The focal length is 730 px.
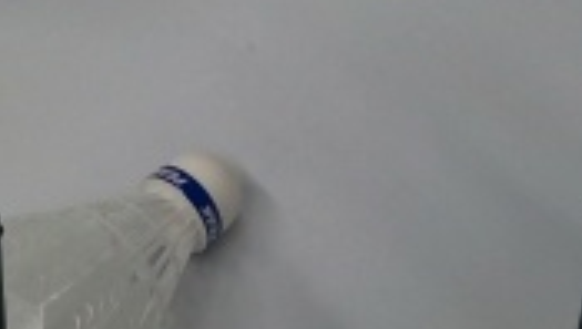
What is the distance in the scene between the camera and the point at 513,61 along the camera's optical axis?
0.24 metres

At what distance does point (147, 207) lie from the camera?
0.19 m

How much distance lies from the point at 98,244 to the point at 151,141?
0.07 meters

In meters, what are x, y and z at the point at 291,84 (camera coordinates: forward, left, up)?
(0.243, 0.001, 0.026)

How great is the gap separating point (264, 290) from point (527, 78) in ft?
0.35

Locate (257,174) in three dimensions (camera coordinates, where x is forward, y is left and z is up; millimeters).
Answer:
(224, 11, -3)

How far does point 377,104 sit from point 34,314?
0.13 metres

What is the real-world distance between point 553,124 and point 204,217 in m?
0.11

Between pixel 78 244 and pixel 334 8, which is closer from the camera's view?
pixel 78 244

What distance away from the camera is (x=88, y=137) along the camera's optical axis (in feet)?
0.79

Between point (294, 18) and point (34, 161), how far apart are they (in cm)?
10.3

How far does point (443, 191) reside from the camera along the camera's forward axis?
0.21 meters

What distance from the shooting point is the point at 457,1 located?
25.4cm

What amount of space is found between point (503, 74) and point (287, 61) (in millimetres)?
69

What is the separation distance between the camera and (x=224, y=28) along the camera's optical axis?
262 millimetres

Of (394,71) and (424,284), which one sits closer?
(424,284)

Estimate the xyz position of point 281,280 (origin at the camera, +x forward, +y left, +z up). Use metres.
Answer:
(0.204, 0.003, -0.033)

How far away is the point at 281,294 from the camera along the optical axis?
0.20 meters

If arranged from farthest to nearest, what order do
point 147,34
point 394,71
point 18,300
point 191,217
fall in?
point 147,34, point 394,71, point 191,217, point 18,300

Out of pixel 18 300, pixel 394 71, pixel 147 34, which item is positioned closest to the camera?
pixel 18 300

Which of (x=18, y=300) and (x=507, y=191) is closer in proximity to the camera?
(x=18, y=300)

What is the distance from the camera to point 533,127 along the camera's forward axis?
8.74 inches

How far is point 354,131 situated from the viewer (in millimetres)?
229
